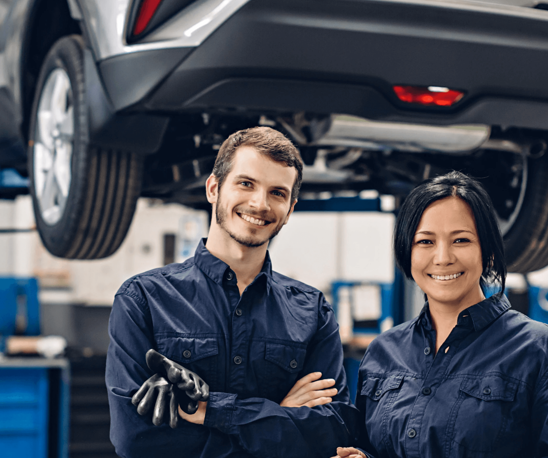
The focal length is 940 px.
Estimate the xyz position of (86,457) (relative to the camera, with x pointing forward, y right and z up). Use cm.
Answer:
(602, -120, -146)

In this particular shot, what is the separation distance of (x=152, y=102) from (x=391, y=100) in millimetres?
571

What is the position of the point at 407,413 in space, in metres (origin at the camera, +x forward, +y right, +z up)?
(1.40, 0.20, -0.28)

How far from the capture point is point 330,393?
154 centimetres

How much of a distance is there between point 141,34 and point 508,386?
1300 mm

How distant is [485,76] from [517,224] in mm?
778

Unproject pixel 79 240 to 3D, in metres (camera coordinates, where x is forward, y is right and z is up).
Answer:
(2.58, -0.53, -0.03)

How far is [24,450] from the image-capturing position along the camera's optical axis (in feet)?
19.1

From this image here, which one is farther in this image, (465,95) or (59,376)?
(59,376)

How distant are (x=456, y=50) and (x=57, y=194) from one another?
1170mm

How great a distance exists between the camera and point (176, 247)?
22.5 feet

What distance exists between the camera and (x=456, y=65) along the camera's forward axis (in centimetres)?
224

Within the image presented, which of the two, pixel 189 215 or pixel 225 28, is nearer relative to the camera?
pixel 225 28

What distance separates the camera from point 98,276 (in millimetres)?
6741

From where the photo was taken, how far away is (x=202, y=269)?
160 centimetres

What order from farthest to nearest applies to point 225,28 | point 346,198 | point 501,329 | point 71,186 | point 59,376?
point 59,376
point 346,198
point 71,186
point 225,28
point 501,329

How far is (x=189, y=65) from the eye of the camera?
2.14 m

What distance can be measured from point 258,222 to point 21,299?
520cm

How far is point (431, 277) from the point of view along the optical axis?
1.40m

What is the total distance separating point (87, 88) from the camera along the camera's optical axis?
2.39 m

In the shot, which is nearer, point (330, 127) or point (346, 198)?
point (330, 127)

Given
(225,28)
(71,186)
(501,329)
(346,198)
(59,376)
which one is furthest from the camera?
(59,376)

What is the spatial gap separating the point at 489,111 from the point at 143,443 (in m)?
1.32
